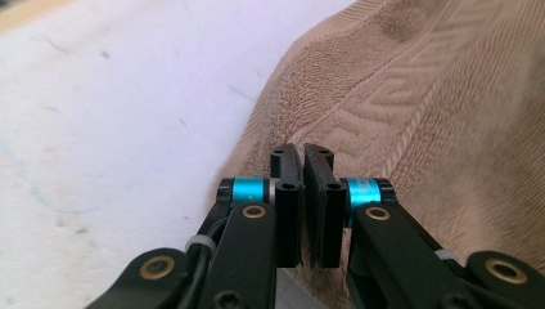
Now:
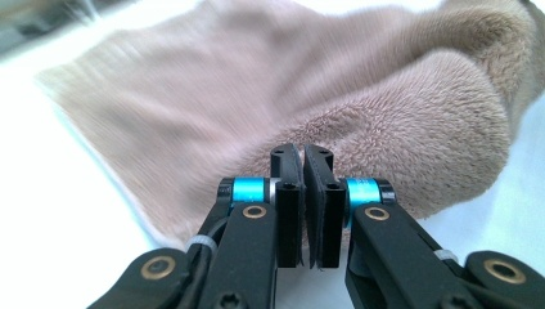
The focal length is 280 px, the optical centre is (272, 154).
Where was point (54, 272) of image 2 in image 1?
out of view
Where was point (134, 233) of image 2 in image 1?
hidden
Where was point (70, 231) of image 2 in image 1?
[103, 267]
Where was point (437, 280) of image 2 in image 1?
on the gripper
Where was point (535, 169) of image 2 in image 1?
out of view
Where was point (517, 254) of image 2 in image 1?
out of view
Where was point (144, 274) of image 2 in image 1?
on the gripper
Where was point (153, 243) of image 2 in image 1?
hidden
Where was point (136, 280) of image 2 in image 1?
on the gripper
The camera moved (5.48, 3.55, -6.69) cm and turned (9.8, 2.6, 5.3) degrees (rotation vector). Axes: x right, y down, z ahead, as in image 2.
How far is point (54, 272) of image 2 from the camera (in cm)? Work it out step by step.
Match in image 1: out of view, so can't triangulate
Depth by eye ≈ 17.4 cm
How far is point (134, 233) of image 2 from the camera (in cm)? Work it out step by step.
Match in image 1: hidden, so can't triangulate
Depth by eye ≈ 18.8 cm
